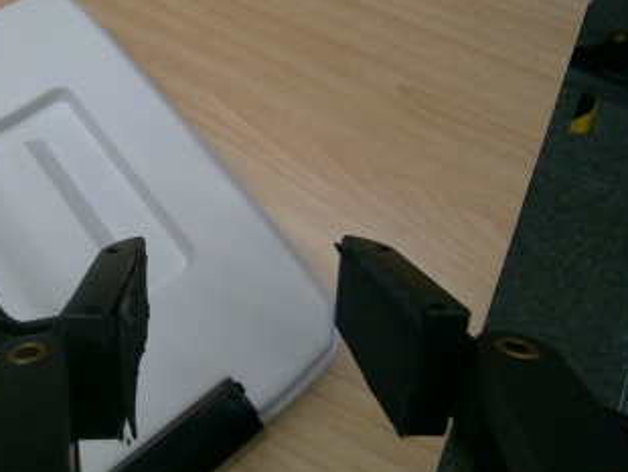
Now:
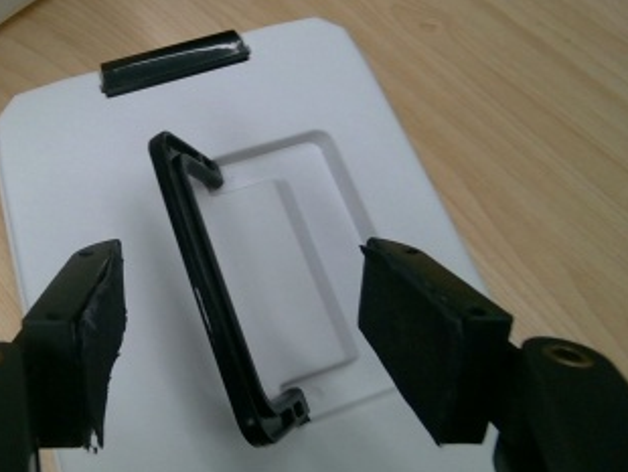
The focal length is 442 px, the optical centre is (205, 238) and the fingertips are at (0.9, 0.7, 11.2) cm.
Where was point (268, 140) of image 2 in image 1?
[14, 109]
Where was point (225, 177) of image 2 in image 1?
out of view
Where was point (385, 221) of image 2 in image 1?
[134, 149]
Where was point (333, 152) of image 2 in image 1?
[76, 103]
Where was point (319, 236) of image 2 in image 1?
[78, 177]
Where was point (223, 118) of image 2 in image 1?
out of view
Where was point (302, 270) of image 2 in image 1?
[67, 209]
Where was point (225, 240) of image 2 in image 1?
out of view
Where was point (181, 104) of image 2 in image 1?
out of view
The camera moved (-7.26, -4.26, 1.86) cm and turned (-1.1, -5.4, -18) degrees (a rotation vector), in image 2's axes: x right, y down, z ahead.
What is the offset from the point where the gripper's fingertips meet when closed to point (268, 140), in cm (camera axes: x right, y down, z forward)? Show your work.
Match in image 1: (14, 109)
Lens distortion: small
With the camera's turn undone = (14, 109) rotated by (1.1, 5.4, 18) degrees = (108, 59)
Parallax in x = 108 - 268 = -160 px
Pixels from centre = 108 - 205 = -97 px
Depth = (focal length * move right - pixels from centre * move ahead) / parallax = (442 * (-7.26) - (-97) * 1.86) / (-160) = (-3208.92 - (-180.42)) / (-160) = -3028.5 / (-160) = 18.9 cm
Right of the camera = (x - centre x) * depth / focal length = (268 - 205) * 18.9 / 442 = 2.7 cm
Down from the camera = (y - centre y) * depth / focal length = (140 - 238) * 18.9 / 442 = -4.2 cm
From the fingertips = (right, down, depth) - fingertips = (2.7, -4.2, 18.9) - (0.9, 0.7, 11.2) = (1.8, -4.9, 7.7) cm
Between the fingers? no
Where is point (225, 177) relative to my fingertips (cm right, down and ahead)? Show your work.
Match in image 1: out of view, so can't triangulate
Depth: about 18.7 cm
Right of the camera = (x - centre x) * depth / focal length = (225 - 205) * 18.7 / 442 = 0.8 cm
Down from the camera = (y - centre y) * depth / focal length = (177 - 238) * 18.7 / 442 = -2.6 cm
From the fingertips = (right, down, depth) - fingertips = (0.8, -2.6, 18.7) - (0.9, 0.7, 11.2) = (-0.1, -3.3, 7.5) cm
Between the fingers? no
